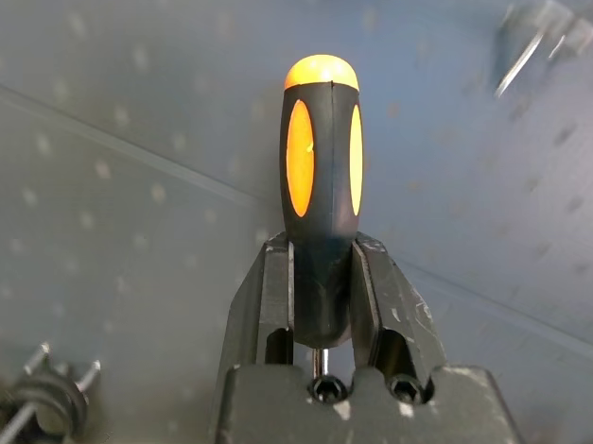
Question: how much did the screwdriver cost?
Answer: I can't tell its price from a photo.

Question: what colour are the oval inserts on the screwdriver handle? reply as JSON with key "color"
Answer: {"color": "orange"}

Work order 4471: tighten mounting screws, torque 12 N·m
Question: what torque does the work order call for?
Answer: 12 N·m

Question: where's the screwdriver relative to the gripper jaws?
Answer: between the jaws

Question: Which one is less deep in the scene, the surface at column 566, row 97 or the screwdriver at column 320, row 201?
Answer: the screwdriver at column 320, row 201

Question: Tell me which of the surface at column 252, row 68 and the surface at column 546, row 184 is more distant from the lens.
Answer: the surface at column 546, row 184

